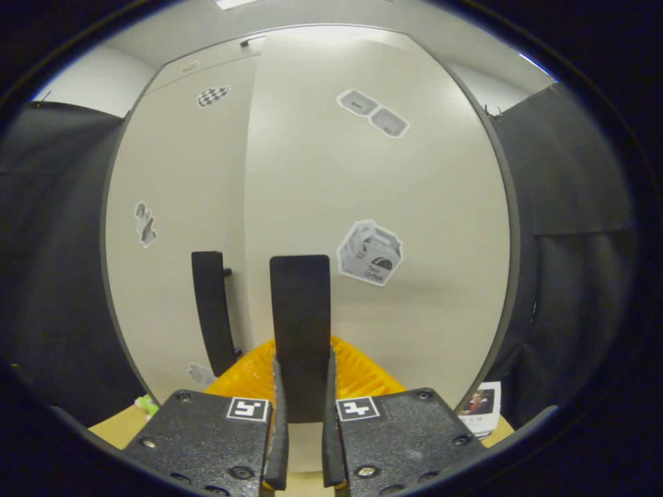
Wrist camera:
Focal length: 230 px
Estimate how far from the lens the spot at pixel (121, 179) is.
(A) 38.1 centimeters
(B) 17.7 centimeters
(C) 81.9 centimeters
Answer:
(B)
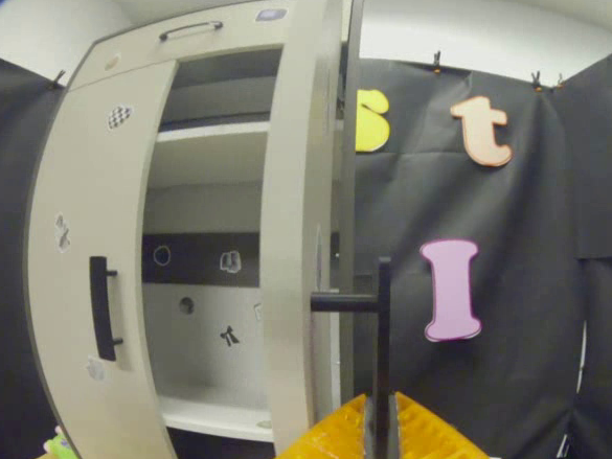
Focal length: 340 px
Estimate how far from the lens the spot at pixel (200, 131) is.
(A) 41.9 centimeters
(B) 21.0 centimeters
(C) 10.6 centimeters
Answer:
(A)
